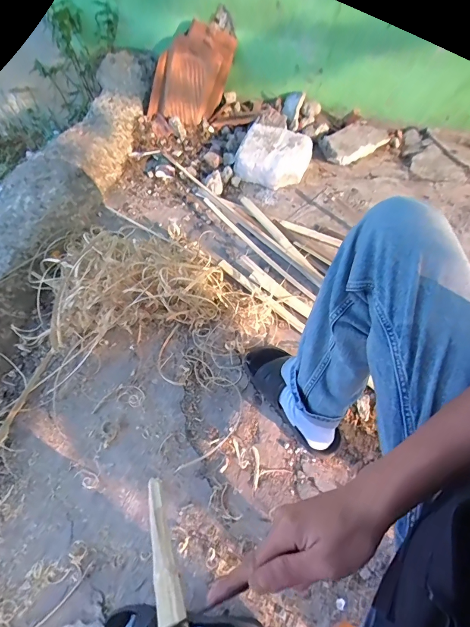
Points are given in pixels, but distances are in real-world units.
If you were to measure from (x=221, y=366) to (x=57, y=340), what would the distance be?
1.350ft

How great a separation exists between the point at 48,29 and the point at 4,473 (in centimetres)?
164.2

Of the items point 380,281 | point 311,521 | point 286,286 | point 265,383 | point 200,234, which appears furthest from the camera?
point 200,234

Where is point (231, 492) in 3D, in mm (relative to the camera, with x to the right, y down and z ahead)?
(-8, 373, 716)

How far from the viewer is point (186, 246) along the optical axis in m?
1.037

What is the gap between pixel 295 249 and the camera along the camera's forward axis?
1.012 meters

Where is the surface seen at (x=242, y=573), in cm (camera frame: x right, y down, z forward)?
(0.6, 21.8, 28.8)

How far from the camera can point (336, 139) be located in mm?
1291

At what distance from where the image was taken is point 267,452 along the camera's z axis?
75.3 centimetres

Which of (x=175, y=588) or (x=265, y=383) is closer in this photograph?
(x=175, y=588)

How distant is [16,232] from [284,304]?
0.798 m

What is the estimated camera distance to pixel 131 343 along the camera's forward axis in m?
0.894

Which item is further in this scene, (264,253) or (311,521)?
(264,253)

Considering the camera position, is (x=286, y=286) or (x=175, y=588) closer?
(x=175, y=588)

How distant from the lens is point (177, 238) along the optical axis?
107.1cm

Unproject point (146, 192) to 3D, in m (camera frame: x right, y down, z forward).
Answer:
(-0.309, -0.424, 1.207)

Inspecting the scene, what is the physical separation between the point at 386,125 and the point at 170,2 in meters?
0.927

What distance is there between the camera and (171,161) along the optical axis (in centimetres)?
126.2

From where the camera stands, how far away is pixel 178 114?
52.54 inches

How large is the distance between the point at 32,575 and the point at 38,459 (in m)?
0.212

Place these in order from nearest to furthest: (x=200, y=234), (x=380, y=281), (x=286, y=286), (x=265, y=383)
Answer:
(x=380, y=281)
(x=265, y=383)
(x=286, y=286)
(x=200, y=234)

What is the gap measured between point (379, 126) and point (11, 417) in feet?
4.995

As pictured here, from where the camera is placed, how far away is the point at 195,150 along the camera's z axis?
4.284ft
